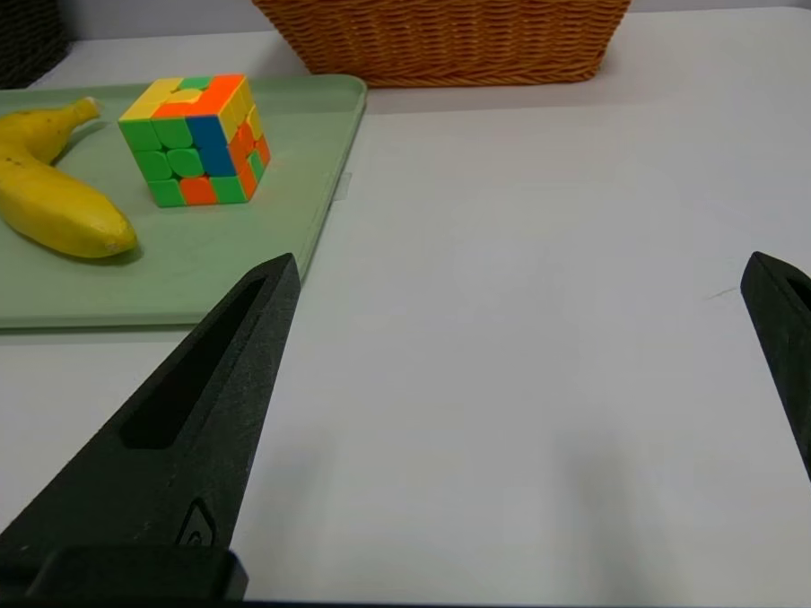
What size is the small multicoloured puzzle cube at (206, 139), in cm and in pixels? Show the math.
Real size ≈ 7.5 cm
Edges: (129, 145), (265, 136)
Size in the image = sqrt((265 - 129)^2 + (145 - 136)^2) = 136 px
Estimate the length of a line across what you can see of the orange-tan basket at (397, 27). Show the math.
Real size ≈ 24.3 cm
Edges: (276, 28), (615, 28)
Size in the image = 615 - 276 = 339 px
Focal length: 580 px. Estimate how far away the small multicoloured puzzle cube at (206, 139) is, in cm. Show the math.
Depth = focal length * real size / size in the image = 580 * 7.5 / 136 = 32.0 cm
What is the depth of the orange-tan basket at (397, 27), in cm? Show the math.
Depth = focal length * real size / size in the image = 580 * 24.3 / 339 = 41.6 cm
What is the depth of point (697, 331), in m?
0.248
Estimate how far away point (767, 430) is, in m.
0.210
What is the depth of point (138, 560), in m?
0.056
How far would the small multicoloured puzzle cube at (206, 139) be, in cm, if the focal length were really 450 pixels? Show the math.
Depth = focal length * real size / size in the image = 450 * 7.5 / 136 = 24.8 cm
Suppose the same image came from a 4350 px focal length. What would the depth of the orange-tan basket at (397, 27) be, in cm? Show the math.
Depth = focal length * real size / size in the image = 4350 * 24.3 / 339 = 311.8 cm
